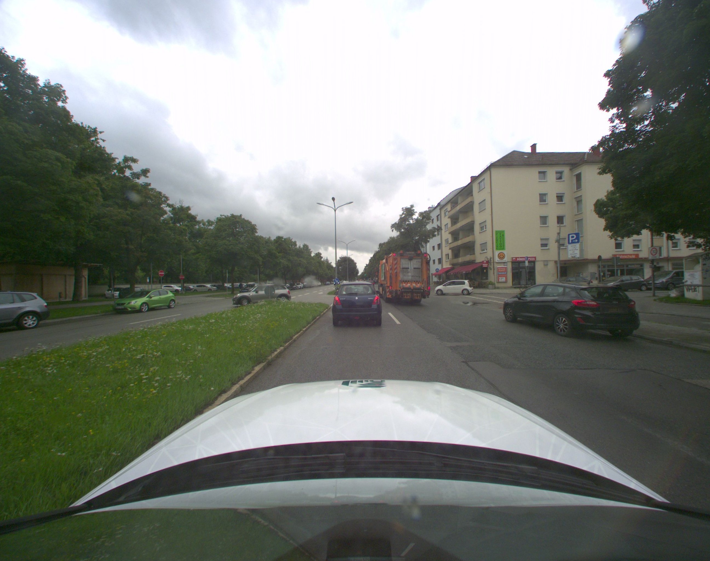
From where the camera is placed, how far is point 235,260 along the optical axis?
3587 cm

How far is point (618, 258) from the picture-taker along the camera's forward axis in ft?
90.0

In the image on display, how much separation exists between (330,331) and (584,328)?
6.76m

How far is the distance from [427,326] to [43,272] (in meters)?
35.6

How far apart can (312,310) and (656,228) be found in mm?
20950

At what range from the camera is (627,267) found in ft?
100

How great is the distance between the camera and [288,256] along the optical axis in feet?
179

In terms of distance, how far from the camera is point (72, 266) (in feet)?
79.9

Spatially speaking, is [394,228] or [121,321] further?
[394,228]

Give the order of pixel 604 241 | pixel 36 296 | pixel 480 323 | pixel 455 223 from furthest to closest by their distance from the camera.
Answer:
pixel 455 223 > pixel 604 241 > pixel 36 296 > pixel 480 323

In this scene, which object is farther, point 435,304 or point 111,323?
point 435,304

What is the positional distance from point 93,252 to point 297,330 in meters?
29.3

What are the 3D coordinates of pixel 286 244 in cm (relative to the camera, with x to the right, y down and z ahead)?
(-1538, -705, 5544)

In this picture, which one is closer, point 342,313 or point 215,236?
point 342,313

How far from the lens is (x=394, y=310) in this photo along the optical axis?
13.5 m

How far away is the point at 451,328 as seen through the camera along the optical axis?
830 cm

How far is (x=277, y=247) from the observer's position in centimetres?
5377

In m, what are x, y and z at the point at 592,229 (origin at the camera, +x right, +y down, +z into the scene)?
(26.66, -5.54, 30.43)

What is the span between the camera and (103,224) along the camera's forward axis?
2062 cm

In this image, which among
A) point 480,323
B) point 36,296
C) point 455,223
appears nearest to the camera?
point 480,323

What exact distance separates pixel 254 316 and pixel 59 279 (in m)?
31.2

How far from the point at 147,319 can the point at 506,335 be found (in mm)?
15285

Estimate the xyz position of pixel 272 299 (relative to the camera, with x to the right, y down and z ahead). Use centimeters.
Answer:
(-586, 137, 1785)
